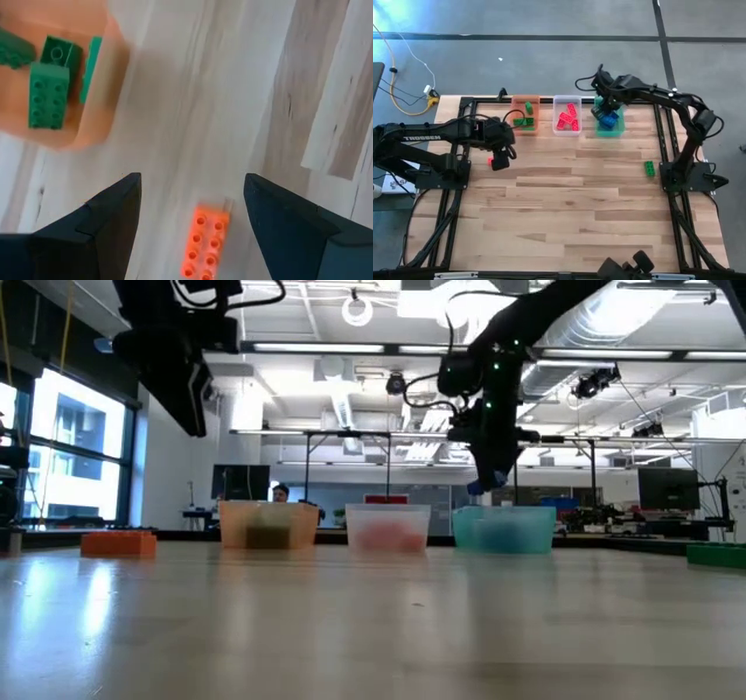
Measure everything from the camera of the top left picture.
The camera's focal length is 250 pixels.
Question: For a student exercise: find the displacement, in the gripper frame, from the fingertips to the red-orange brick near [205, 239]. Answer in millimetres.
Answer: Right 17 millimetres / down 103 millimetres / forward 86 millimetres.

